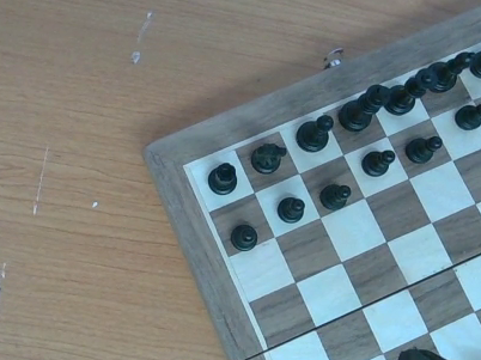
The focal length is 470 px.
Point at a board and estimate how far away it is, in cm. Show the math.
Pixel: (413, 223)
Edge pixels: (342, 64), (431, 275)
Apparent size = √((431 − 342)² + (275 − 64)²) = 229 px
Real size ≈ 14.2 cm
Depth = focal length × real size / apparent size = 470 × 14.2 / 229 = 29.1 cm
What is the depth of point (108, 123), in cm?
32.1
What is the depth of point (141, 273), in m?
0.307
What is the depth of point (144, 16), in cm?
33.2
